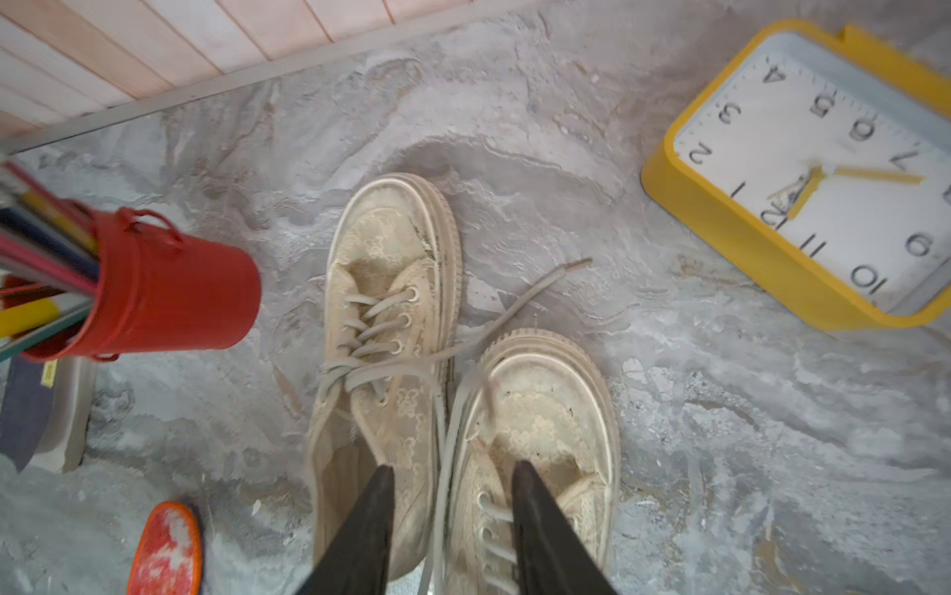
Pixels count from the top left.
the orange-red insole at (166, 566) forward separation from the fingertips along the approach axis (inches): 3.8
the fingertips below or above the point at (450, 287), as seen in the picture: below
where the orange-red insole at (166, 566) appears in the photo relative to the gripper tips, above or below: below
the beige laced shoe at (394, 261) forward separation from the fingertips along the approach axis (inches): 5.8
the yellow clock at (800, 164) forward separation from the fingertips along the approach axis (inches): 5.0
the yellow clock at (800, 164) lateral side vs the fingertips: right
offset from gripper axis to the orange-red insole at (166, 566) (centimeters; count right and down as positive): -25.6, 24.4
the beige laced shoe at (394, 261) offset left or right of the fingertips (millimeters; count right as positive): -44
